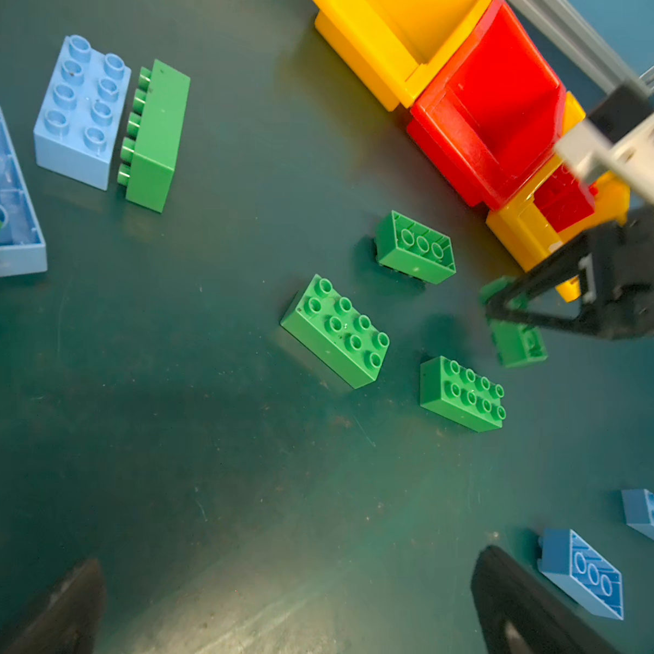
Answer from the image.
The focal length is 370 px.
Q: Turning the photo 90 degrees so its left edge becomes the bottom, would the blue brick at 80,112 be above or below the gripper?
A: Below.
Q: Would shoving the blue brick at 80,112 rightward bring it closer to the middle of the picture?
A: Yes.
